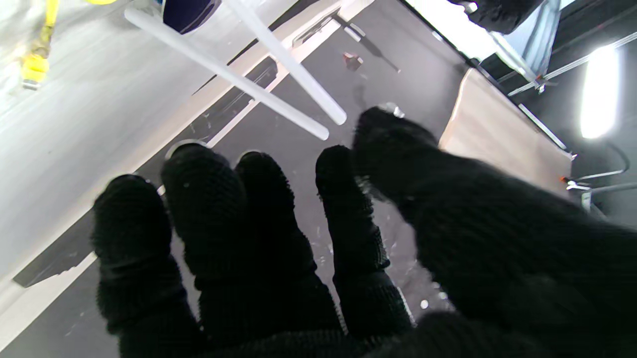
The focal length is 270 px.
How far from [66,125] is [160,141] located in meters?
0.22

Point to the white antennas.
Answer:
[278, 55]

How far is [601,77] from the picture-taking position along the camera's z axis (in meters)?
2.31

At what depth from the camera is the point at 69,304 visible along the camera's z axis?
1.280 ft

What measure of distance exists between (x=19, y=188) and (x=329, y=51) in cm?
66.9

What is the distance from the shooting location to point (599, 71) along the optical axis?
236.1 centimetres

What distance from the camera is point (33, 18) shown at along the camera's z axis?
17.3 centimetres

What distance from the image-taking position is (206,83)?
1.764ft

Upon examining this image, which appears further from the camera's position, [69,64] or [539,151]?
[539,151]

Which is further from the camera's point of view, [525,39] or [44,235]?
[525,39]

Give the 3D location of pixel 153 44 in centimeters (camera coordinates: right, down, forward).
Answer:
(-18.2, -15.2, 30.4)

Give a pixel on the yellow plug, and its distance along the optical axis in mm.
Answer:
(34, 65), 195 mm

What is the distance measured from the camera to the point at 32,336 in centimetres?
36.6

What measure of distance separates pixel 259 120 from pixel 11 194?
1.281ft

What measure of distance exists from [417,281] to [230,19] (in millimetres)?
645

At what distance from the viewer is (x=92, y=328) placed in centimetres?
39.3

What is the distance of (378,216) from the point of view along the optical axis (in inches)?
24.90

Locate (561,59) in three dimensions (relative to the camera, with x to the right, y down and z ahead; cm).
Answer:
(297.3, -145.4, 323.2)

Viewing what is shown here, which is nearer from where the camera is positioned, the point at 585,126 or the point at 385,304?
the point at 385,304
